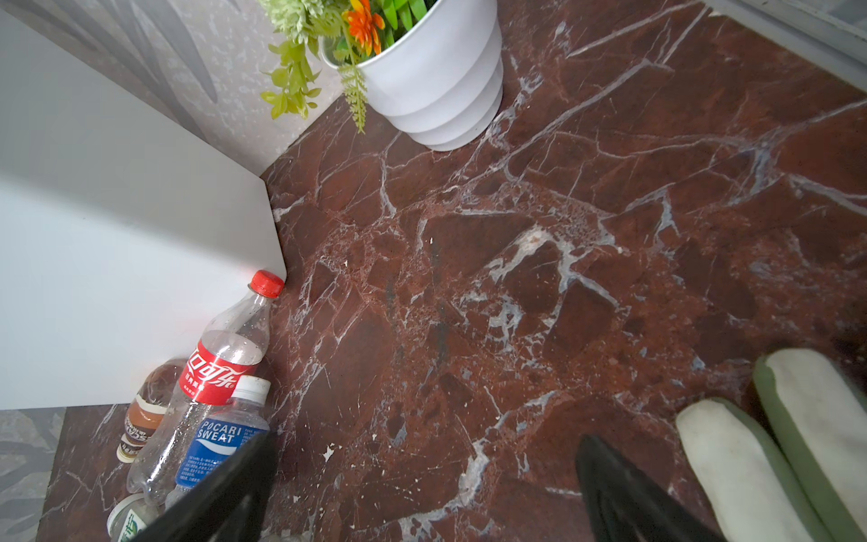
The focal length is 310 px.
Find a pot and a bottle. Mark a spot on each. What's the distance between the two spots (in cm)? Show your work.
Pot: at (435, 80), depth ≈ 20.6 cm
Bottle: at (233, 345), depth ≈ 30.6 cm
Difference in the image plane ≈ 27.4 cm
Depth difference = 30.6 - 20.6 = 10.0 cm
Total distance = √(difference in the image plane² + depth difference²) = √(27.4² + 10.0²) = 29.2 cm
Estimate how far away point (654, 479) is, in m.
0.157
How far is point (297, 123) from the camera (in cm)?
45.5
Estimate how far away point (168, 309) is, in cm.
30.5
